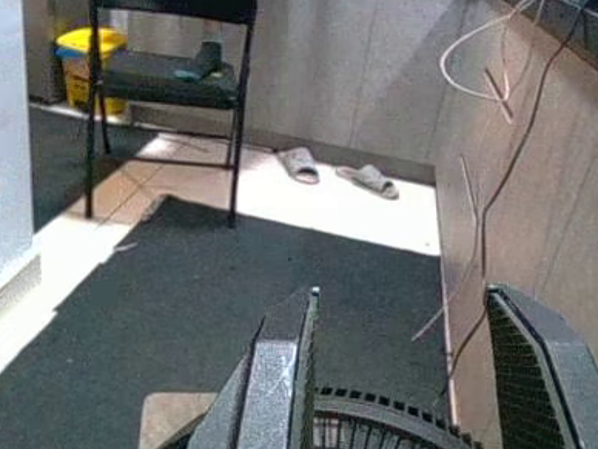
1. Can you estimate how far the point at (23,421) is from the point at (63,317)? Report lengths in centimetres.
30.0 centimetres
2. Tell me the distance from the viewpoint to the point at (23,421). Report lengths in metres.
1.050 metres
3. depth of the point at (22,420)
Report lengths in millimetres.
1053 millimetres
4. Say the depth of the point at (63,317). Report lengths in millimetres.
1317 millimetres
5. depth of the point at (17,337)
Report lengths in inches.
48.8 inches
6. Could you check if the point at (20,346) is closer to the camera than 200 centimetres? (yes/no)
yes
